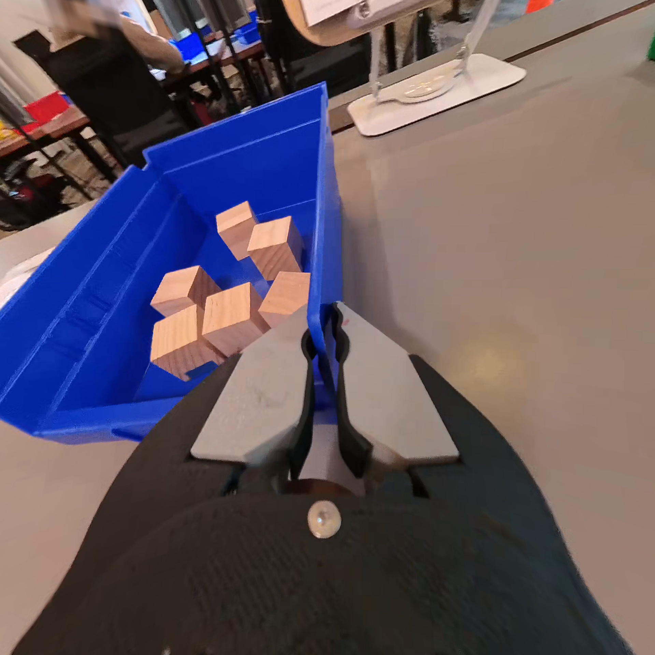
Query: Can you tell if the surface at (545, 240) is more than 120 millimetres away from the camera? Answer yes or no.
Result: Yes.
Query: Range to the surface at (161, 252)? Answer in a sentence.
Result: In this image, the depth of the surface at (161, 252) is roughly 285 millimetres.
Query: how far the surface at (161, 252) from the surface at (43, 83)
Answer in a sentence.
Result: A straight line from the surface at (161, 252) to the surface at (43, 83) would be 7409 millimetres long.
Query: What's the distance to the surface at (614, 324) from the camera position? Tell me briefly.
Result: The depth at the surface at (614, 324) is 163 millimetres.
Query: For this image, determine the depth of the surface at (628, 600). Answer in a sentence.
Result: Along the camera's viewing axis, the surface at (628, 600) is 106 millimetres out.
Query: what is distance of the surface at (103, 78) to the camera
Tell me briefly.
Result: The depth of the surface at (103, 78) is 1392 millimetres.
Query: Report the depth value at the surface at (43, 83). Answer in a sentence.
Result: The distance from the camera to the surface at (43, 83) is 4571 millimetres.
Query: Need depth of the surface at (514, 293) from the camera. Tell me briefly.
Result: The surface at (514, 293) sits 194 millimetres from the camera.
